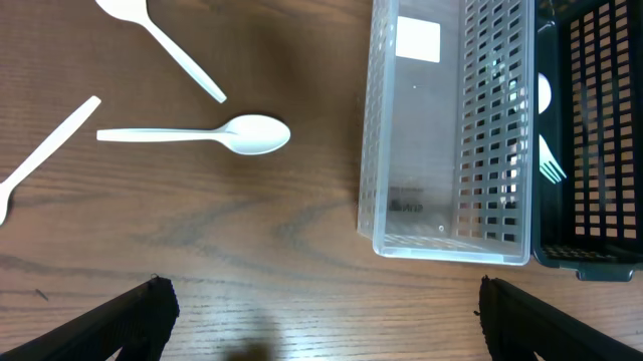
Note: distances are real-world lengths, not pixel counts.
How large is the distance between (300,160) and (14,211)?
0.242 meters

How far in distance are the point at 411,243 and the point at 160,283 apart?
0.209 metres

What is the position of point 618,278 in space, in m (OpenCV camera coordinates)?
(0.240, 0.080, 0.264)

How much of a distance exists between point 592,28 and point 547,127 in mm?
112

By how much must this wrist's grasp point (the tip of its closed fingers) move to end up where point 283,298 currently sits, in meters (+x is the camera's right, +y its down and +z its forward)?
(-0.036, 0.075, 0.206)

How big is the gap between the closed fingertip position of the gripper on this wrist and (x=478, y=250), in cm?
21.2

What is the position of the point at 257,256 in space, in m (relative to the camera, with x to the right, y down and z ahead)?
(-0.061, 0.069, 0.300)

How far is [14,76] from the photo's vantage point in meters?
0.274

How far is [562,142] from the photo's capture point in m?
0.368

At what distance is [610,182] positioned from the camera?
0.317 meters

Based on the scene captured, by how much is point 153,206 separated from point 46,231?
8.5cm

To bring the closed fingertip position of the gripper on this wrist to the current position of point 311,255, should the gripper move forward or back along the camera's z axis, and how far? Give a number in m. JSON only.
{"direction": "forward", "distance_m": 0.215}

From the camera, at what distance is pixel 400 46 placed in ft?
1.137

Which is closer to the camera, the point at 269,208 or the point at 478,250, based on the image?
the point at 478,250

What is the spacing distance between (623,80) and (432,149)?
0.629 ft

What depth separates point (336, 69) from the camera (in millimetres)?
332

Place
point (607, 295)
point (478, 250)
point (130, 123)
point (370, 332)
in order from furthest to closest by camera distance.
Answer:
point (607, 295)
point (370, 332)
point (130, 123)
point (478, 250)

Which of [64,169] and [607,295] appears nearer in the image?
[64,169]

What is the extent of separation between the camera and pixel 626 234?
29.9 cm

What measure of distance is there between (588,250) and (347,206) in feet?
0.798

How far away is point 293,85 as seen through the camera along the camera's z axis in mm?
321

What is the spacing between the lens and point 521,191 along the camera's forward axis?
25.8 centimetres

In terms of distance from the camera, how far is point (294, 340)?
11.81 inches

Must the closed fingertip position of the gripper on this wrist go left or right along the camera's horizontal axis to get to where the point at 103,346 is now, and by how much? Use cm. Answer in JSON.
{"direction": "left", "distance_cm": 4.6}

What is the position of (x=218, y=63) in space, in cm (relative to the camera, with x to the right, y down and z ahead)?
(-10.0, -11.2, 30.9)

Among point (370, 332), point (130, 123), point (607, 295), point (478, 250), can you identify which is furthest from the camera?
point (607, 295)

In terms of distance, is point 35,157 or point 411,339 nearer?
point 35,157
